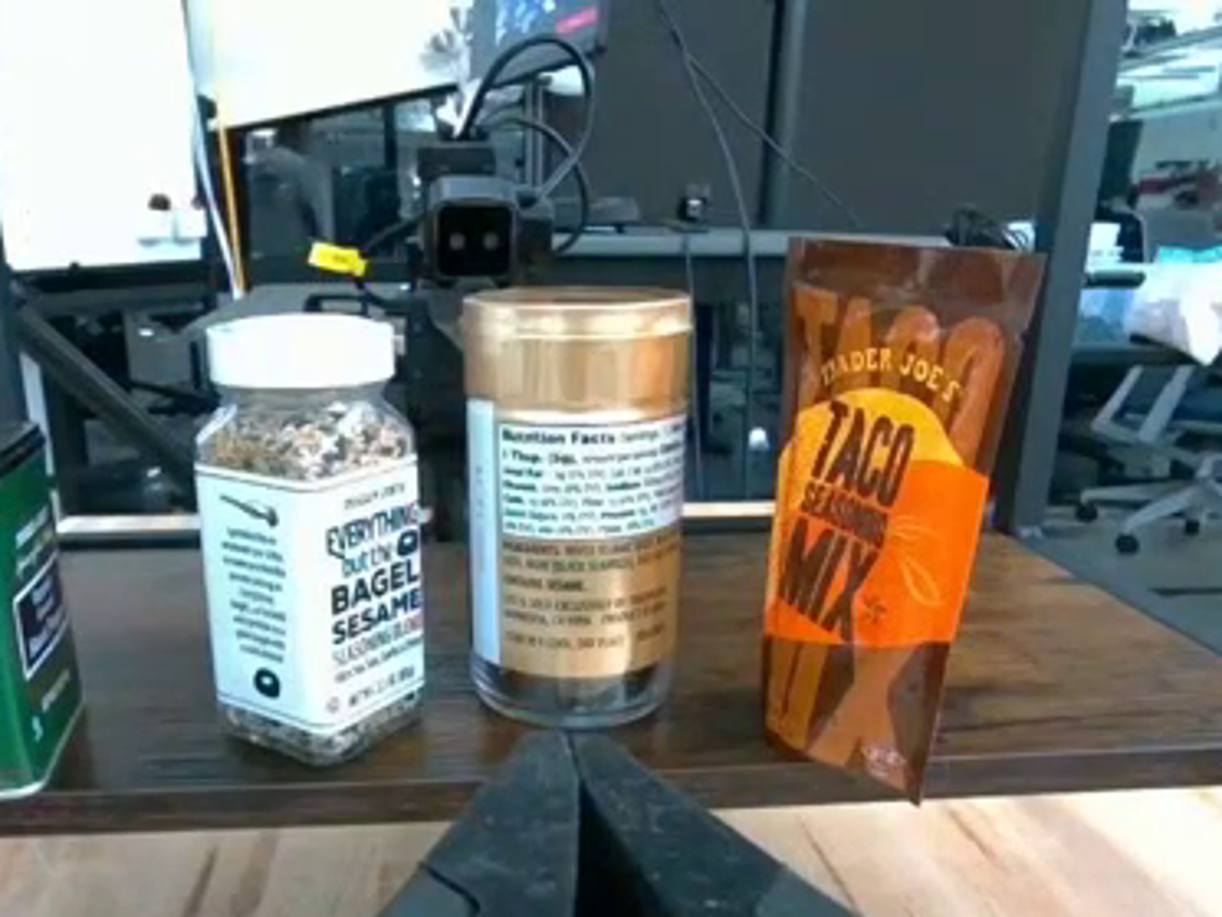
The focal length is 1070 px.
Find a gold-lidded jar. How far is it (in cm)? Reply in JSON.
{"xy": [576, 350], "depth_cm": 26.0}
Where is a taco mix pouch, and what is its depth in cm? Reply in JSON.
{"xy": [905, 313], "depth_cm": 23.3}
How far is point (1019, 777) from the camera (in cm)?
27.7
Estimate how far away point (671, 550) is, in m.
0.289
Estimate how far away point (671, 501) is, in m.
0.283
